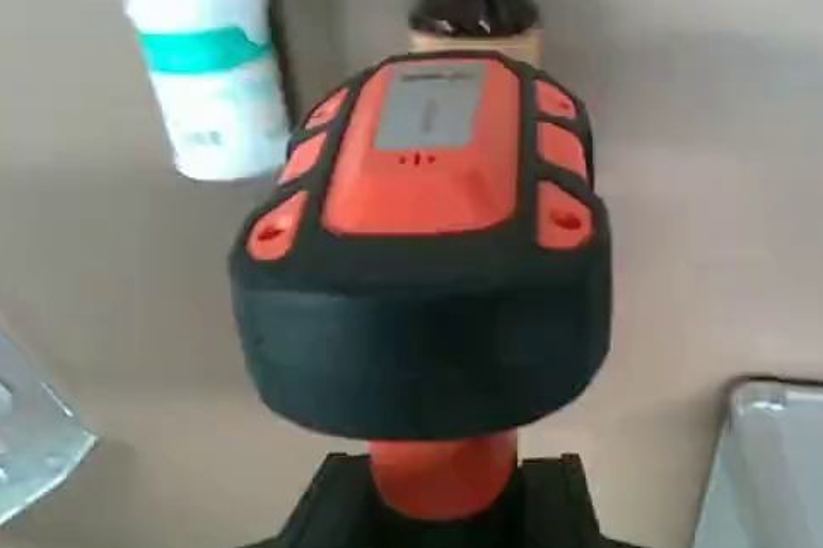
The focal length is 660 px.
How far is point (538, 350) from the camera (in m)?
0.087
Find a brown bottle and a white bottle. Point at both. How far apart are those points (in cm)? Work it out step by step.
Brown bottle: at (477, 4), depth ≈ 20.4 cm
White bottle: at (195, 9), depth ≈ 21.0 cm
Difference in the image plane ≈ 9.1 cm
Depth difference = 21.0 − 20.4 = 0.6 cm
Distance = √(difference in the image plane² + depth difference²) = √(9.1² + 0.6²) = 9.1 cm
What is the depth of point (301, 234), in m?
0.091
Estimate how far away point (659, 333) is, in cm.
30.6
